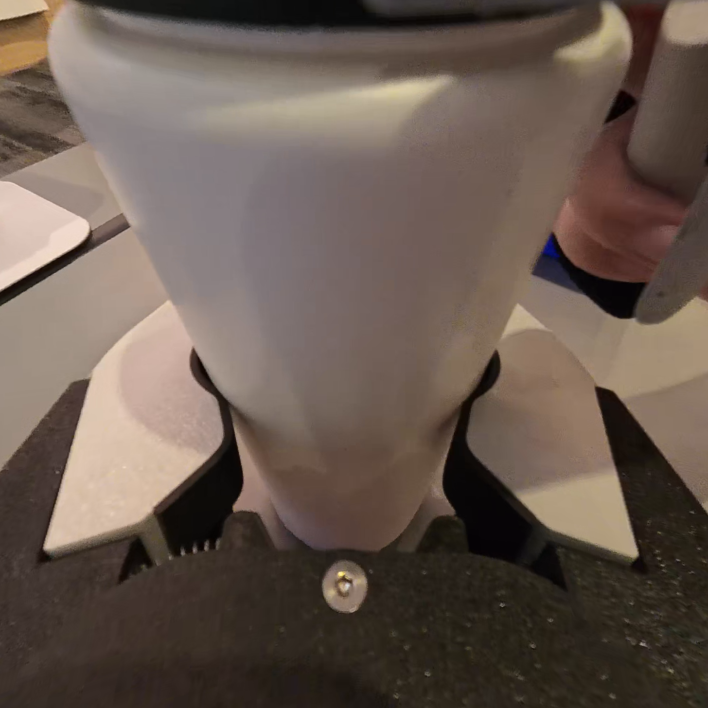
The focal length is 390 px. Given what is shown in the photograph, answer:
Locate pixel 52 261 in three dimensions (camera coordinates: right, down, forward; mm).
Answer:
(-232, -73, 292)

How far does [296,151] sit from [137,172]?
0.067 ft

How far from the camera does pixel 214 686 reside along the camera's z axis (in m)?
0.04

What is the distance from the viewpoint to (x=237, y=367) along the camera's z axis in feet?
0.23

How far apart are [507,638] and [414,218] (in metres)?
0.05

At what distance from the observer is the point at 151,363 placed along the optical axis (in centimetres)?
9.0

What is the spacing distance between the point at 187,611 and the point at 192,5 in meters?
0.06

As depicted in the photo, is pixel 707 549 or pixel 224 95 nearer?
pixel 224 95

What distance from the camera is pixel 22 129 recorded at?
202.2 cm

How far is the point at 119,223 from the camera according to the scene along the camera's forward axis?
0.32 meters

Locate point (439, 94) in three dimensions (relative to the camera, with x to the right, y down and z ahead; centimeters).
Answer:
(0.8, -2.3, 3.3)

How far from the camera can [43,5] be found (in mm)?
210

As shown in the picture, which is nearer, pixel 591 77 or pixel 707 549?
pixel 591 77

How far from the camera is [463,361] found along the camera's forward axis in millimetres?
70

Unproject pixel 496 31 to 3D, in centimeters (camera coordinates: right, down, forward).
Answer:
(1.3, -2.9, 3.2)

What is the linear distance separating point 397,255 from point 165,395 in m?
0.06

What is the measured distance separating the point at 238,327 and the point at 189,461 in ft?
0.09

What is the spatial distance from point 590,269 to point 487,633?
94mm

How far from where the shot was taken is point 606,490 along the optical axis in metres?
0.07

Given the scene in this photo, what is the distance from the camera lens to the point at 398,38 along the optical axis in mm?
31
